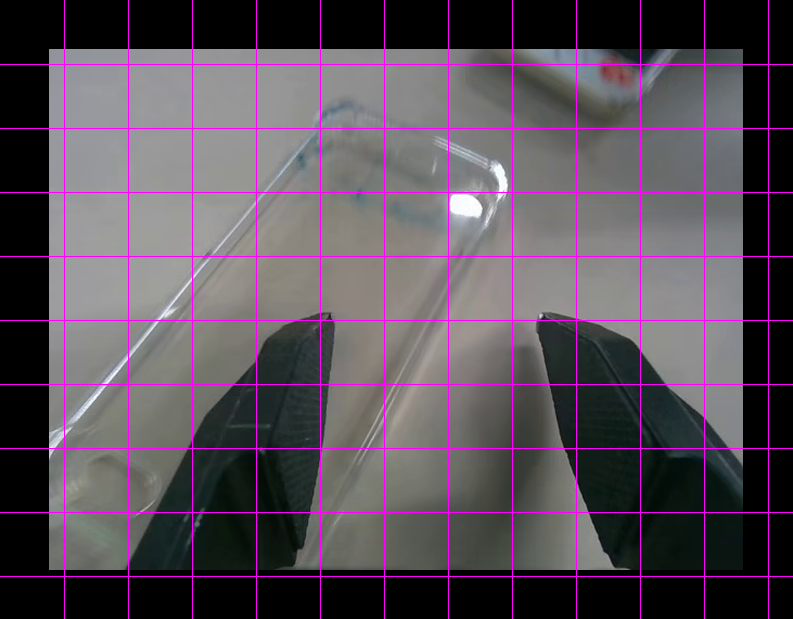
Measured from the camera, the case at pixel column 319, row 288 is 4.4in away.
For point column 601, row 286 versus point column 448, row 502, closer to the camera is point column 448, row 502.
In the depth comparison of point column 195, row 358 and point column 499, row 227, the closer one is point column 195, row 358.
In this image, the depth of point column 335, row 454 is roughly 3.7in.
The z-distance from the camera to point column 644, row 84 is 5.1in.
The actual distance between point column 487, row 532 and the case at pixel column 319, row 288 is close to 2.7in.
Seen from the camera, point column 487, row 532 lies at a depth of 3.5in.
